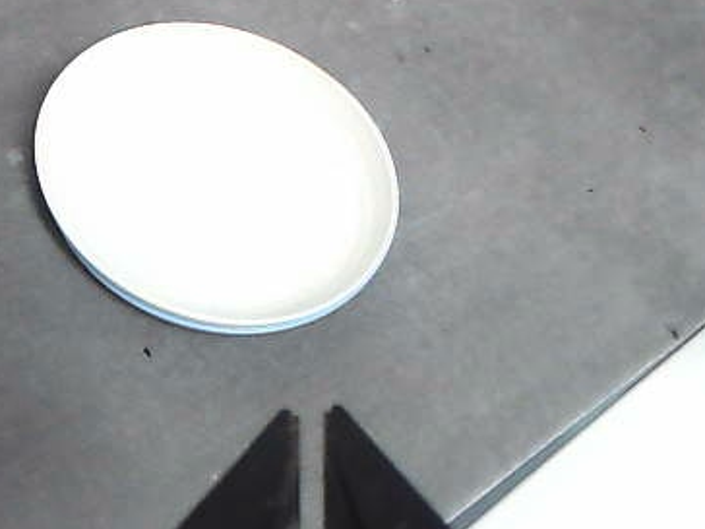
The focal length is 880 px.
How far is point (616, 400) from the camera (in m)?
0.51
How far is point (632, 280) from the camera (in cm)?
55.4
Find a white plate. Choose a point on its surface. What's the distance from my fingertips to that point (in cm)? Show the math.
Where the fingertips would meet: pixel (319, 434), depth ~ 12.3 cm
White plate: pixel (217, 179), depth ~ 50.4 cm
Ahead = object depth - fingertip depth = 50.4 - 12.3 = 38.1 cm
Right of the fingertips ~ -5.6 cm
Down from the fingertips ~ -5.5 cm
Total distance = sqrt(ahead**2 + right**2 + down**2) = sqrt(38.1**2 + (-5.6)**2 + (-5.5)**2) = 38.9 cm
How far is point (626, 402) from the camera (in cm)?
50.7
